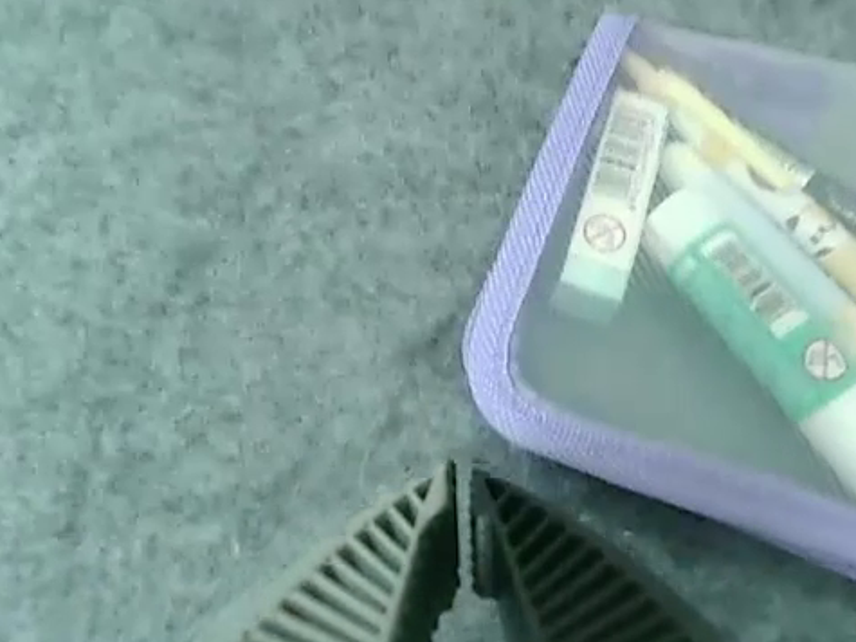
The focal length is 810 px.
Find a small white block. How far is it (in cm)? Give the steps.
Location: (604, 204)
Endpoints: (585, 186), (648, 204)
Size in pixels = sqrt((648 - 585)**2 + (204 - 186)**2) = 66 px
Actual size ~ 1.7 cm
Depth = focal length * actual size / size in pixels = 810 * 1.7 / 66 = 20.9 cm
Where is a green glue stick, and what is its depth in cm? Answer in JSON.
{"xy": [788, 332], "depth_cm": 19.6}
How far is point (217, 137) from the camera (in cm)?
21.9
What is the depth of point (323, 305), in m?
0.200
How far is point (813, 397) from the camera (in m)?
0.190
